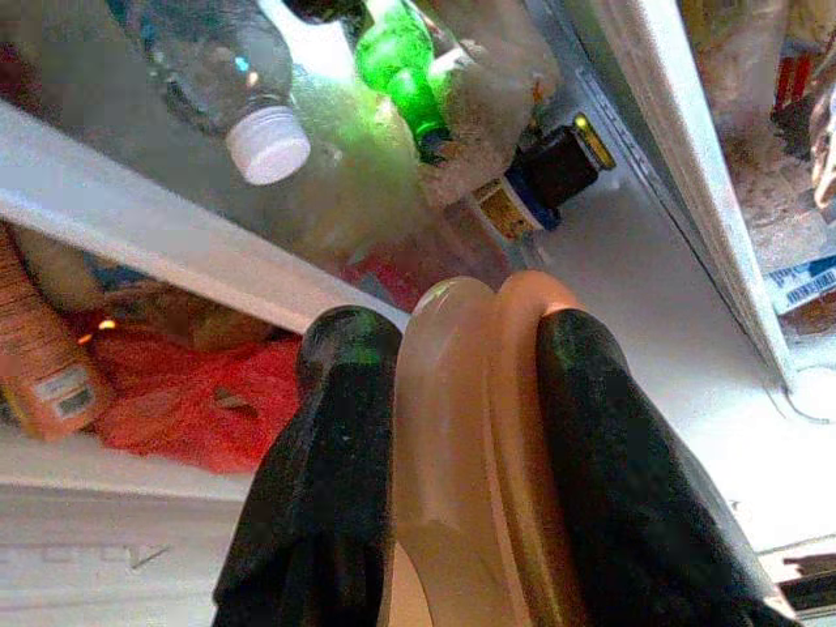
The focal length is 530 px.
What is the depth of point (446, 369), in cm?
8.6
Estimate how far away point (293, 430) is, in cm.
6.8
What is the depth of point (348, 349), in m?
0.09
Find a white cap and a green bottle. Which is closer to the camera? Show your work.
White cap: at (268, 143), depth ≈ 19.8 cm
Green bottle: at (406, 72), depth ≈ 42.2 cm
Compare the depths: 19.8 < 42.2
Closer: white cap
